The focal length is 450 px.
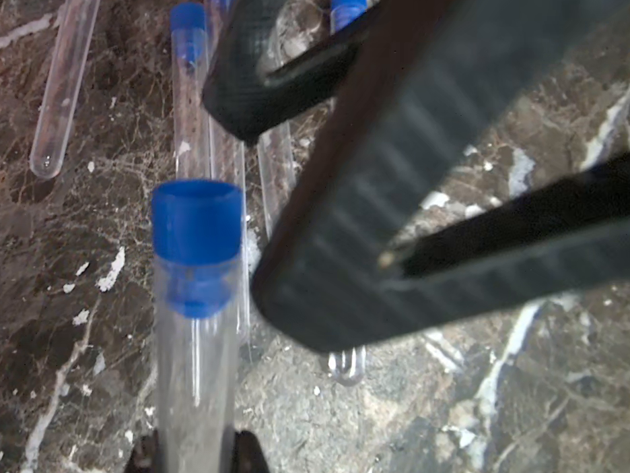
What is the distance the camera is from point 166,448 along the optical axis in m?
0.088

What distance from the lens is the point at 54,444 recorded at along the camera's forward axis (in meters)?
0.170

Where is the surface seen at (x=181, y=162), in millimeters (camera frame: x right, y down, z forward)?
(-59, -30, 190)

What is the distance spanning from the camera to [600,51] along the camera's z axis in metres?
0.250

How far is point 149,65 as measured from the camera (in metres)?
0.190

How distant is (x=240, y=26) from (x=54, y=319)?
0.144 metres

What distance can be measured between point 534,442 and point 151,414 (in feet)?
0.524

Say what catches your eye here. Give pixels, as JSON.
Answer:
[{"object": "blue stopper", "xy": [195, 226]}, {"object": "clear test tube", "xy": [195, 407]}]

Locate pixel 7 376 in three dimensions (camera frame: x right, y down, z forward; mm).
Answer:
(-126, 55, 166)

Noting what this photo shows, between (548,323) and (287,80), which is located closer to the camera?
(287,80)

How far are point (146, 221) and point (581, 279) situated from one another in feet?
0.528

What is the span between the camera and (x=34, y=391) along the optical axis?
169mm

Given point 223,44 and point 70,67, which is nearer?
point 223,44

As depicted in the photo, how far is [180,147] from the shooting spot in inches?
7.51

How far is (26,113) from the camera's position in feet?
0.566

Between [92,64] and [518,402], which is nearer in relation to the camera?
[92,64]

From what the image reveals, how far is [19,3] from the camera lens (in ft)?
0.570
